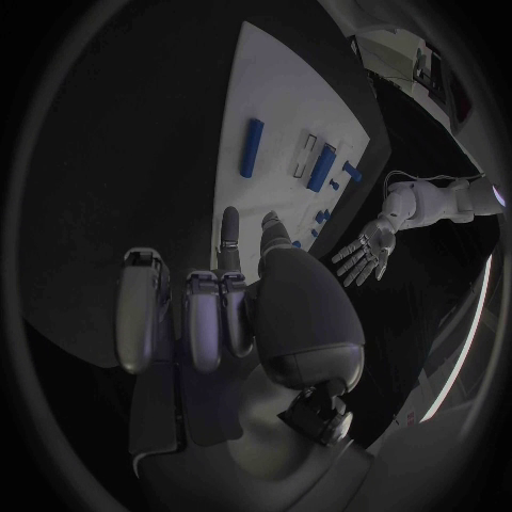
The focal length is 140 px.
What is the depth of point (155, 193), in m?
0.114
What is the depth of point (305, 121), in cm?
14.8
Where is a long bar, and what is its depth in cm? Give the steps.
Location: (253, 147)
Edge pixels: (243, 176), (257, 120)
Apparent size = √((257 - 243)² + (176 - 120)²) = 58 px
Real size ≈ 4.9 cm
Depth = focal length · real size / apparent size = 140 · 4.9 / 58 = 11.8 cm
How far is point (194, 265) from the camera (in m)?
0.213
